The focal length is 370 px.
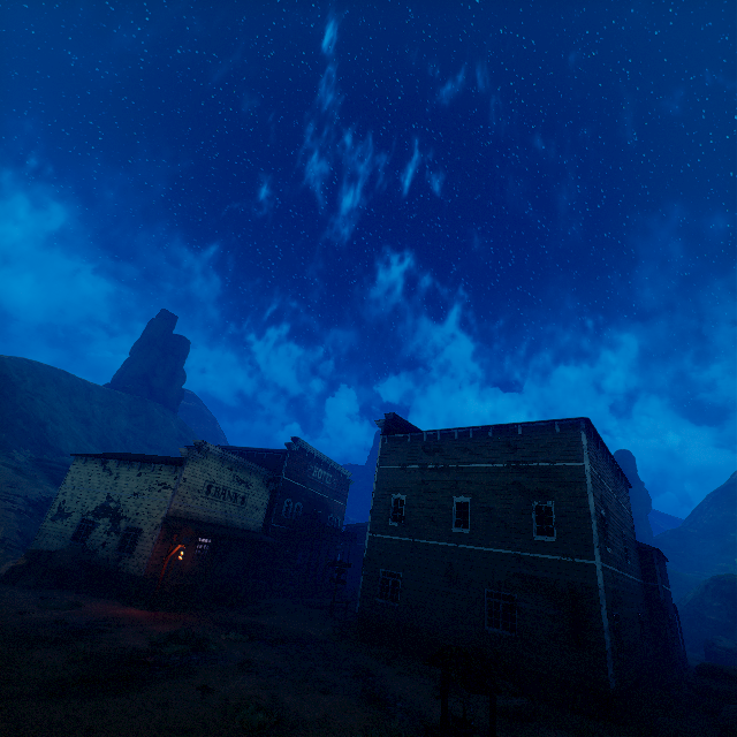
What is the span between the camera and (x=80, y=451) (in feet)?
194

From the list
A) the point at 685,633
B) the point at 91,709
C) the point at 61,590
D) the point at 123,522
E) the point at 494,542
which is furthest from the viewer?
the point at 685,633

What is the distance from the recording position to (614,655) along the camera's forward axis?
13.9m

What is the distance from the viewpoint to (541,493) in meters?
17.2

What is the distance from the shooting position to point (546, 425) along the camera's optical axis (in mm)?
18406

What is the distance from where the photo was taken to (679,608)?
152 feet

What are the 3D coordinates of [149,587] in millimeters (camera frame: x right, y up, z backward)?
(-11804, -11804, -19828)

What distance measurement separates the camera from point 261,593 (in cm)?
2703

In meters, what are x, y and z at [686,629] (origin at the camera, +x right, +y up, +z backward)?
(36.70, -30.06, -42.47)

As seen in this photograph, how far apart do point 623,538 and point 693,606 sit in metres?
38.9

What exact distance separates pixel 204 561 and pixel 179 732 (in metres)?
18.8

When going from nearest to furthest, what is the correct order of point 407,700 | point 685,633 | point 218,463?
point 407,700 < point 218,463 < point 685,633

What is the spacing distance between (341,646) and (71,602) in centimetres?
1225

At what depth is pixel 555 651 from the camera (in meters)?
14.4

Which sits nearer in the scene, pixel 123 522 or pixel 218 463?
pixel 123 522

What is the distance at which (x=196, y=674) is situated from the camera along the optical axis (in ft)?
35.7

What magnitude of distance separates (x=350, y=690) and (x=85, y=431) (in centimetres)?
7430

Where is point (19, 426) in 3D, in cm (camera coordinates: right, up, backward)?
(-4748, -790, -5006)

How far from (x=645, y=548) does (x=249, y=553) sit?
27.2m

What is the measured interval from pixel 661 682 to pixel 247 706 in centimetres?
2399

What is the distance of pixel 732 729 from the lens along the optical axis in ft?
45.4

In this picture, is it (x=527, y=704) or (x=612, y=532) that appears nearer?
(x=527, y=704)
